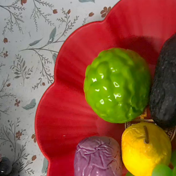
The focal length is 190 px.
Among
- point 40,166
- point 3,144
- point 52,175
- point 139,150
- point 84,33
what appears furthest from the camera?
point 3,144

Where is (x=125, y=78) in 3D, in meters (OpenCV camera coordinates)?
(0.035, -0.008, 0.176)

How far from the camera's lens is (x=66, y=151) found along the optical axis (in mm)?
228

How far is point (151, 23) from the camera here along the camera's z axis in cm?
21.8

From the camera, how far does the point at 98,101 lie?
0.191 m

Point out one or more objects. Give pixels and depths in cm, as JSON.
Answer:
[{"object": "bumpy lime-green fruit", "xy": [116, 84], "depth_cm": 17.7}]

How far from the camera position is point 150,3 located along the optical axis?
8.18 inches

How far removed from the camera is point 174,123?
0.177 meters

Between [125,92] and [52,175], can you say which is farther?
[52,175]

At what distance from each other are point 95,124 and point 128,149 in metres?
0.079

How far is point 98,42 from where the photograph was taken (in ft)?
0.780

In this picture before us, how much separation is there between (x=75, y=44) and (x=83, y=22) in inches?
2.97

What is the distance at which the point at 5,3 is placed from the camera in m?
0.399

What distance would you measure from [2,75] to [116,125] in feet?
0.749

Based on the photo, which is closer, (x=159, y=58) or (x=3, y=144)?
(x=159, y=58)

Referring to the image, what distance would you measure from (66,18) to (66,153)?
198 mm

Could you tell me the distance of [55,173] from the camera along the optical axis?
0.213 meters

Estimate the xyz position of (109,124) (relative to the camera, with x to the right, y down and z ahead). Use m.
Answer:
(0.028, 0.045, 0.242)
